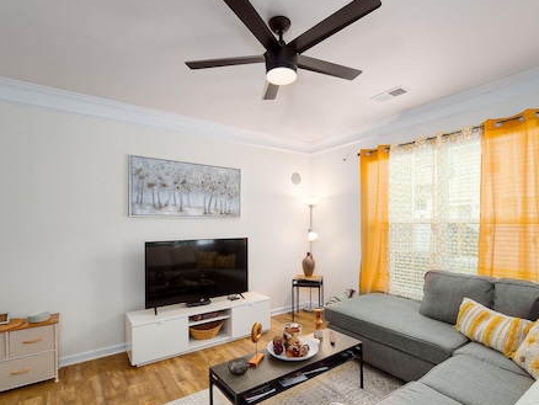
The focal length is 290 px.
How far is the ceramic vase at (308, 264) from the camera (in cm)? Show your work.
Opposite edges: (308, 251), (308, 277)
Real size ≈ 38.0 cm
Size in the image = 277 − 251 = 26 px
Depth = focal length × real size ÷ size in the image = 290 × 38.0 ÷ 26 = 423.8 cm
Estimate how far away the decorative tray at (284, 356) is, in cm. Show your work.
Opposite edges: (267, 352), (319, 344)
Real size ≈ 38.1 cm
Size in the image = √((319 − 267)² + (352 − 344)²) = 53 px
Depth = focal length × real size ÷ size in the image = 290 × 38.1 ÷ 53 = 208.5 cm
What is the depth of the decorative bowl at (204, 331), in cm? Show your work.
Opposite edges: (189, 330), (224, 322)
Real size ≈ 39.4 cm
Size in the image = √((224 − 189)² + (330 − 322)²) = 36 px
Depth = focal length × real size ÷ size in the image = 290 × 39.4 ÷ 36 = 317.4 cm
